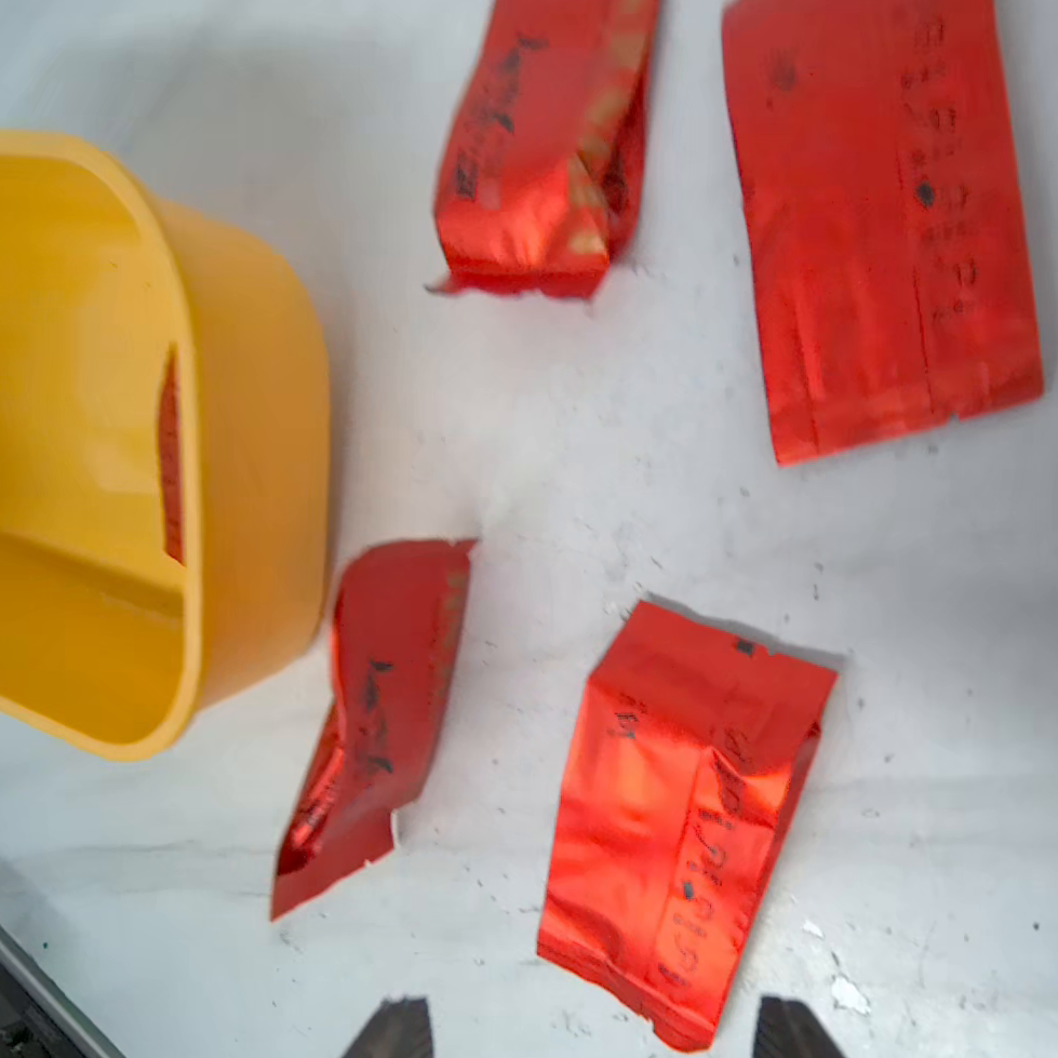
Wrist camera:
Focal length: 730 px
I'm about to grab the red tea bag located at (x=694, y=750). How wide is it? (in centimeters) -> 5.5 centimetres
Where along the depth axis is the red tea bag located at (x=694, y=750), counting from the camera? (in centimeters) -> 17.0 centimetres
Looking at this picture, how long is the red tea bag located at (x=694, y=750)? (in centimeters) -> 9.6 centimetres
